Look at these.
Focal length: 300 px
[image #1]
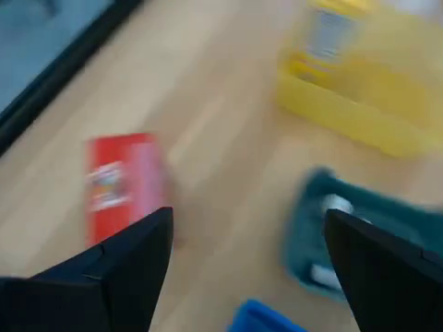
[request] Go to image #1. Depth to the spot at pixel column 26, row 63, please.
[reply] 50.6 in
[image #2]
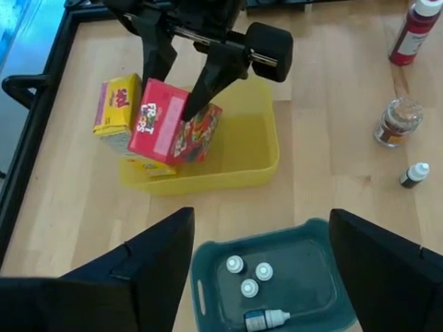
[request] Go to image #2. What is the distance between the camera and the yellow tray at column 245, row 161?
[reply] 15.7 in
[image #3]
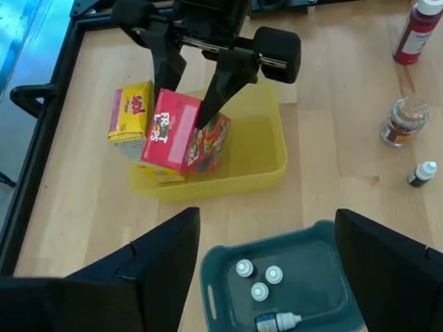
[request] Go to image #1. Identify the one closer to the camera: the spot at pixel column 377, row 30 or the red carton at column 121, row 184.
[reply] The red carton at column 121, row 184
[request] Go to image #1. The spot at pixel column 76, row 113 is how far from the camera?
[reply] 12.9 in
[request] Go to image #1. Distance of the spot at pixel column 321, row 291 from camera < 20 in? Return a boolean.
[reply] True
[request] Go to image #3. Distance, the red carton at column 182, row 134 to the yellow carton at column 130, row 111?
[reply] 2.8 in
